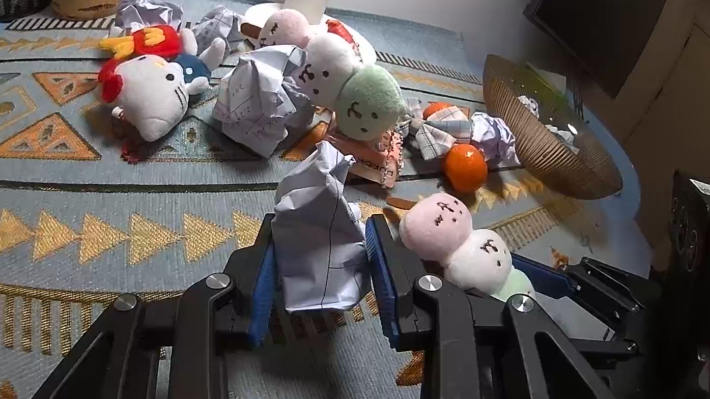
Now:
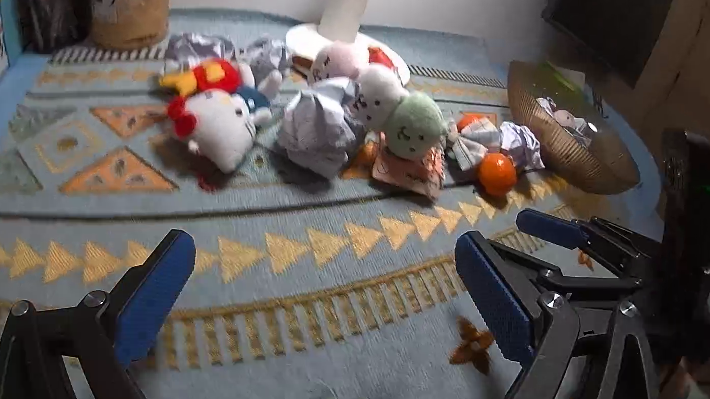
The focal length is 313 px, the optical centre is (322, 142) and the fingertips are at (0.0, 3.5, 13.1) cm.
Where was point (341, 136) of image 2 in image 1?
[278, 107]
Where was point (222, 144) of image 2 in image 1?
[148, 111]
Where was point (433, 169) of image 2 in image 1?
[390, 155]
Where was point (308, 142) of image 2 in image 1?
[241, 112]
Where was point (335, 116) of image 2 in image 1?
[272, 83]
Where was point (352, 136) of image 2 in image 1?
[292, 108]
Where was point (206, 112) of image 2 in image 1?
[135, 75]
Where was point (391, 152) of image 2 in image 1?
[341, 133]
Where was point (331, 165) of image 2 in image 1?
[267, 141]
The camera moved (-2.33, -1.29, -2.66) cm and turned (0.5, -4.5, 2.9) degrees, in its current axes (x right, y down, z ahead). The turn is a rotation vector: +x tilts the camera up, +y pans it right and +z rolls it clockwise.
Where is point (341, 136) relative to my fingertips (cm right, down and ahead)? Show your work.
Match in image 1: (278, 107)
Lens distortion: small
Corrected for the turn = (278, 107) rotated by (-0.5, 4.5, -2.9) degrees = (301, 112)
Disparity in x = 301 - 341 = -40 px
Pixels from centre = 301 - 322 = -21 px
Depth = (focal length * move right - pixels from centre * move ahead) / disparity = (313 * (-2.33) - (-21) * (-2.66)) / (-40) = (-729.29 - 55.86) / (-40) = -785.15 / (-40) = 19.6 cm
Right of the camera = (x - centre x) * depth / focal length = (341 - 322) * 19.6 / 313 = 1.2 cm
Down from the camera = (y - centre y) * depth / focal length = (136 - 142) * 19.6 / 313 = -0.4 cm
From the fingertips = (right, down, depth) - fingertips = (1.2, -0.4, 19.6) - (0.0, 3.5, 13.1) = (1.2, -3.9, 6.5) cm
Would the fingertips close on that exact spot? no
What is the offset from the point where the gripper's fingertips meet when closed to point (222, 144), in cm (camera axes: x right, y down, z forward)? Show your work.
Match in image 1: (148, 111)
Lens distortion: too large to triangulate
Depth by eye ~ 18.5 cm
Right of the camera ~ -6.1 cm
Down from the camera ~ 0.1 cm
From the fingertips = (right, down, depth) - fingertips = (-6.1, 0.1, 18.5) - (0.0, 3.5, 13.1) = (-6.1, -3.4, 5.4) cm
Would the fingertips close on that exact spot? no
